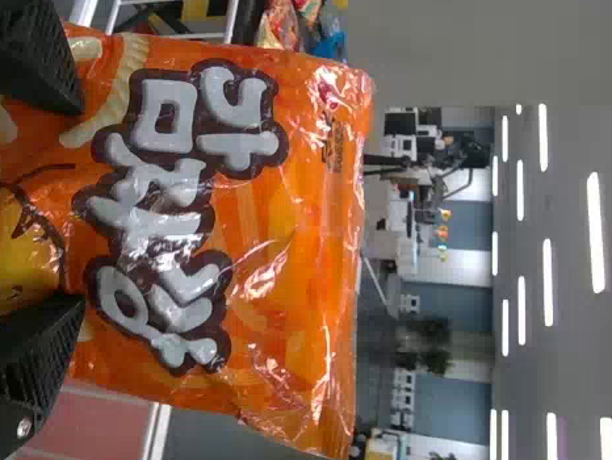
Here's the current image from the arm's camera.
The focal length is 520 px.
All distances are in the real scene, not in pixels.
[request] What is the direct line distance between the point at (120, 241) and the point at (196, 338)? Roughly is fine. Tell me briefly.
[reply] 38 mm or so.
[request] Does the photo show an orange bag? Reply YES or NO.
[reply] YES.
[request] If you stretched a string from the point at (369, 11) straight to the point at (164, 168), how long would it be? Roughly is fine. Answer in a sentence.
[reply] They're about 1883 mm apart.
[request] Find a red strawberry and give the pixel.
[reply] I'd need a view that shows the red strawberry, and this one doesn't.
